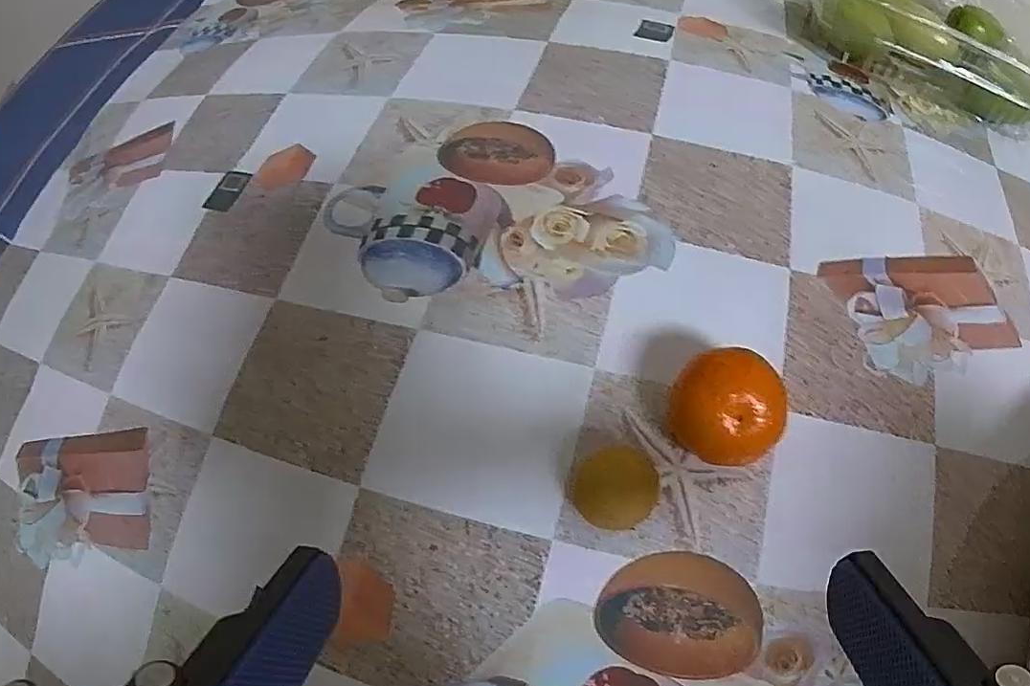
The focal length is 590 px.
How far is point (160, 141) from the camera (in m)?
0.26
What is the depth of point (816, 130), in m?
0.26
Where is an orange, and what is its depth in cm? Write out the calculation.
Pixel: (725, 398)
Endpoints: (669, 406), (787, 406)
Size in the image = 787 − 669 = 118 px
True size ≈ 3.6 cm
Distance from the camera = focal length × true size / size in the image = 590 × 3.6 / 118 = 18.0 cm
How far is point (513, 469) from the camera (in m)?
0.19
